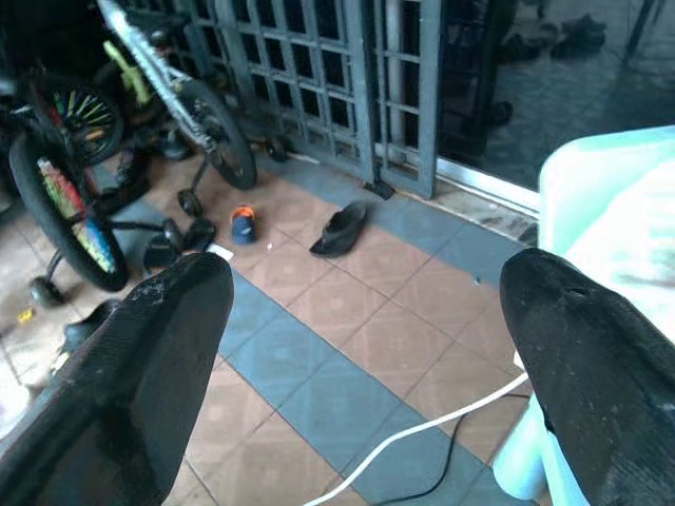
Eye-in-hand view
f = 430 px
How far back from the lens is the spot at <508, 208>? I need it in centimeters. 120.9
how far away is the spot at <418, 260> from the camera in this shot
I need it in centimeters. 113.6
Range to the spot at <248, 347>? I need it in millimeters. 1028
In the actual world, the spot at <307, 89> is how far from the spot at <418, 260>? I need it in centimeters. 66.4
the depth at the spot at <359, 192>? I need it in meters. 1.364
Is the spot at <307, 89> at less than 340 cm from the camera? yes
